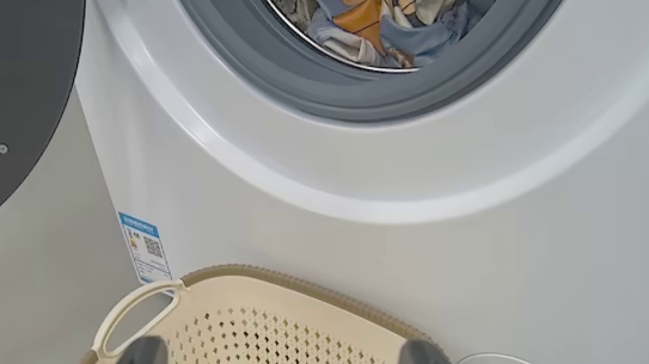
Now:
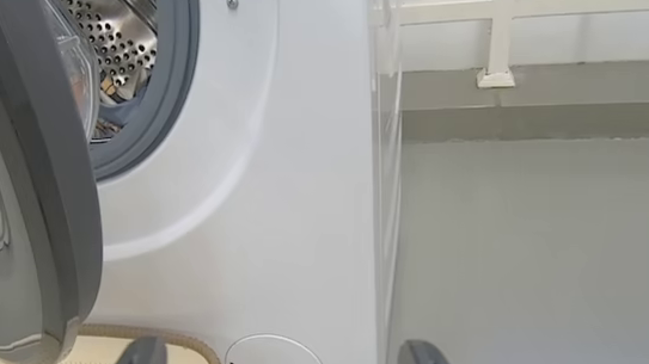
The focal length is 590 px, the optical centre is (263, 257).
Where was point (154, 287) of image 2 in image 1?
[398, 261]
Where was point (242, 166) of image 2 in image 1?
[582, 146]
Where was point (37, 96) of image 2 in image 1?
moved
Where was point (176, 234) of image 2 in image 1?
[450, 209]
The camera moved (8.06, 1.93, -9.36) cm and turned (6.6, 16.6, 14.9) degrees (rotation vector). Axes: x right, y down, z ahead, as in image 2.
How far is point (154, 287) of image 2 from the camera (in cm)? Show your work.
In image 1: (398, 261)
Lens distortion: small
With the camera's turn undone = (398, 261) rotated by (-6.6, -16.6, -14.9) degrees = (232, 316)
Parallax in x = 232 - 154 = 78 px
Pixels from centre = 232 - 263 = -31 px
Depth = (focal length × move right - pixels from centre × move ahead) / parallax = (590 × 8.06 - (-31) × (-9.36)) / 78 = (4755.4 - 290.16) / 78 = 4465.24 / 78 = 57.2 cm
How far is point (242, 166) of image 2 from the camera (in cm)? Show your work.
In image 1: (582, 146)
Lens distortion: small
With the camera's turn undone = (582, 146) rotated by (-6.6, -16.6, -14.9) degrees = (359, 174)
Parallax in x = 359 - 242 = 117 px
Pixels from centre = 359 - 263 = 96 px
Depth = (focal length × move right - pixels from centre × move ahead) / parallax = (590 × 8.06 - 96 × (-9.36)) / 117 = (4755.4 - (-898.56)) / 117 = 5653.96 / 117 = 48.3 cm
